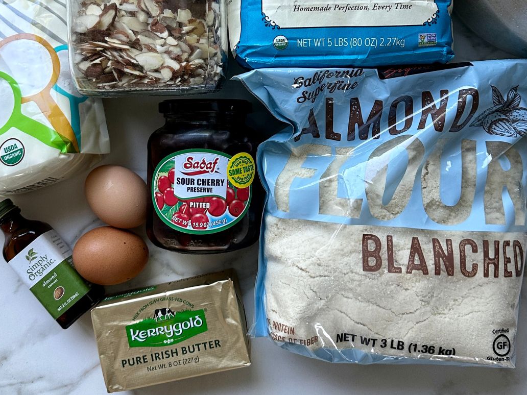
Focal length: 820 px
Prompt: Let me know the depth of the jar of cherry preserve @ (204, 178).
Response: 0.565 m

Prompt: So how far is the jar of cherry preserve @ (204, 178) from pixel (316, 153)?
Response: 0.080 m

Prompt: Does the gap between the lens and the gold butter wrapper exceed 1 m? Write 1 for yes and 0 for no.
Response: 0

